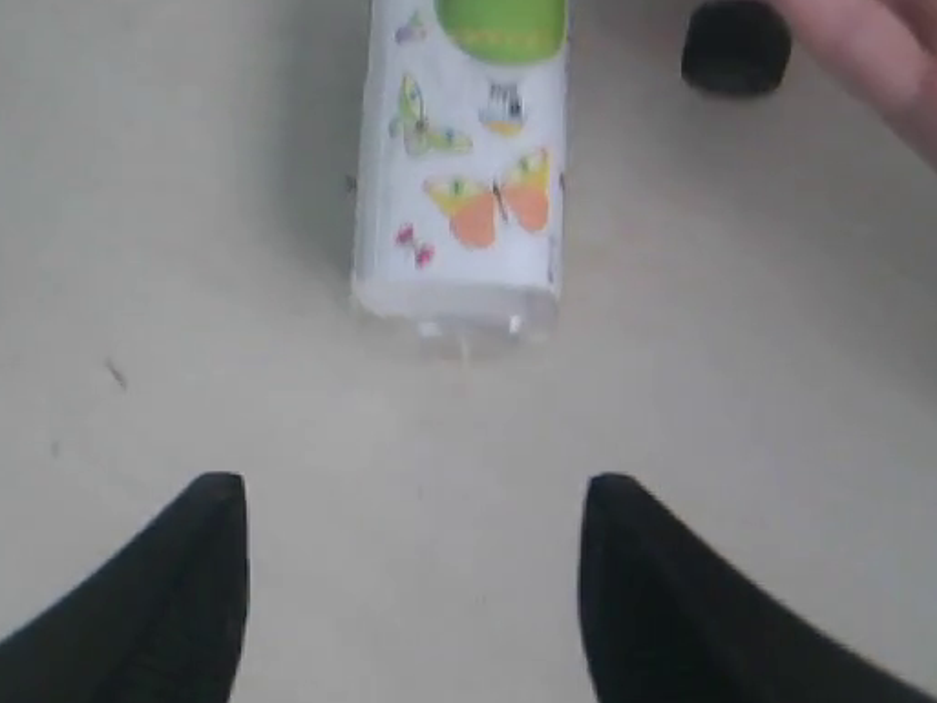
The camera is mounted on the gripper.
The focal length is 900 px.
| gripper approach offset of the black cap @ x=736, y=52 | 0.170 meters |
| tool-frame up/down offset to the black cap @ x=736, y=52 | up by 0.046 meters |
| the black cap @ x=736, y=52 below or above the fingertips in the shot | above |
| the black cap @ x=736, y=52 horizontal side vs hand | right |
